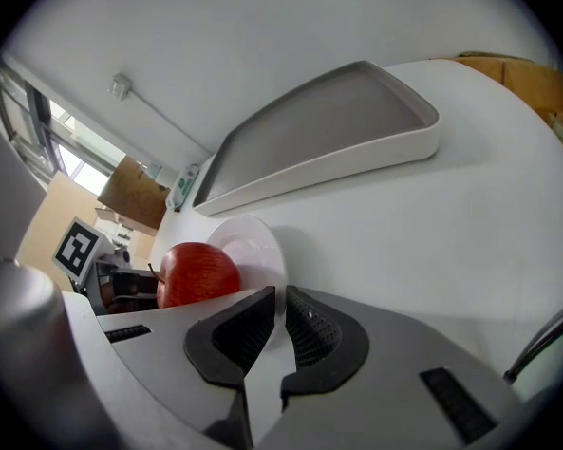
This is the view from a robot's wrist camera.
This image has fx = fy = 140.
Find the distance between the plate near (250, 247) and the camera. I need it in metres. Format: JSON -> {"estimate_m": 0.142}
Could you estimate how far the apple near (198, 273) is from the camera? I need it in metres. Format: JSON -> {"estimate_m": 0.115}
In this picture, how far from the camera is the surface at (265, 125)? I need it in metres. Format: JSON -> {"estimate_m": 0.264}
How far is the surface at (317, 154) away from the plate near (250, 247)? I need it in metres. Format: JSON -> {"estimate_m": 0.127}
